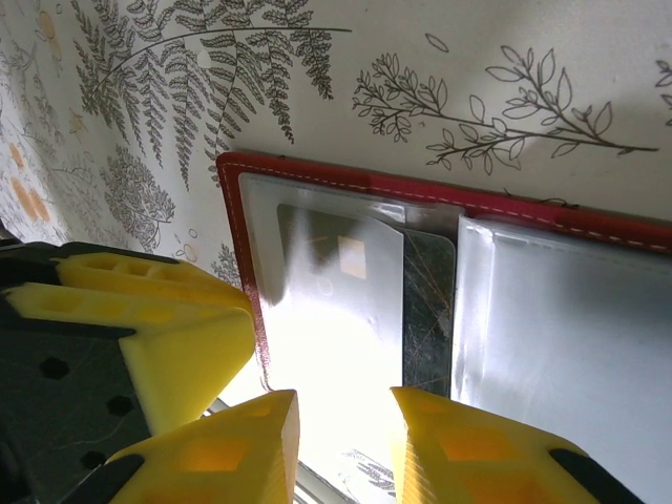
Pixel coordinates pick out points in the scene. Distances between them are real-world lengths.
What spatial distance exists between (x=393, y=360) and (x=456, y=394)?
0.067ft

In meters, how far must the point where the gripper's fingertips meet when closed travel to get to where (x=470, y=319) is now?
0.04

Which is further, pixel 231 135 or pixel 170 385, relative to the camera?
pixel 231 135

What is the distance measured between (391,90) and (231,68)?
55 millimetres

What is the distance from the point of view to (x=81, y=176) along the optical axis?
23.7 centimetres

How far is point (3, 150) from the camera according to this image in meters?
0.33

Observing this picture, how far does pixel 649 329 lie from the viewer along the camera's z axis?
0.07 meters

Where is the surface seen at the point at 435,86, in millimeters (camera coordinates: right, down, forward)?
(20, -34, 83)

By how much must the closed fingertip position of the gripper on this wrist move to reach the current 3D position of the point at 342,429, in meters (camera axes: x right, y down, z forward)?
(0.000, 0.035, 0.069)

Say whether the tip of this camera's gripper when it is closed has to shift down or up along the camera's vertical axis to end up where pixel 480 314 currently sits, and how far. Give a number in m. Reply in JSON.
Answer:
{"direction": "up", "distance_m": 0.021}

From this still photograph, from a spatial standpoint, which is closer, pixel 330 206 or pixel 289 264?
pixel 330 206

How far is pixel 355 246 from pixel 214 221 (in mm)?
73

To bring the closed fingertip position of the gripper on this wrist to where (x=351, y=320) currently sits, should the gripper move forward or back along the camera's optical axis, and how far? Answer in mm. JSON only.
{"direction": "forward", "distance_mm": 34}

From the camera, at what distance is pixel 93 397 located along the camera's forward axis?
98 millimetres

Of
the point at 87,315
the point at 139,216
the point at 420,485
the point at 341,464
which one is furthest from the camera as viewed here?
the point at 139,216

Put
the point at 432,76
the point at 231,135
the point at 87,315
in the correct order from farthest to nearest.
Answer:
the point at 231,135
the point at 87,315
the point at 432,76

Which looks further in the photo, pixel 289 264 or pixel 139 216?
pixel 139 216

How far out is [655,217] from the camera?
0.07 meters

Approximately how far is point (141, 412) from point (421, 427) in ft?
0.24

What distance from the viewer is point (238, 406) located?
0.08 meters

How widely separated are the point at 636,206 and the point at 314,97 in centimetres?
7.4

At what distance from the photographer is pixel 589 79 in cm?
6.7

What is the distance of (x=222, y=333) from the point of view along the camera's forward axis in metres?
0.12

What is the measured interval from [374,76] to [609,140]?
1.91 inches

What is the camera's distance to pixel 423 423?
72 millimetres

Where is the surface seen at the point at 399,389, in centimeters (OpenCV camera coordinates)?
(1.3, 2.9, 8.8)

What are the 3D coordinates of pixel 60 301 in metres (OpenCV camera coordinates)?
(-0.073, 0.013, 0.107)
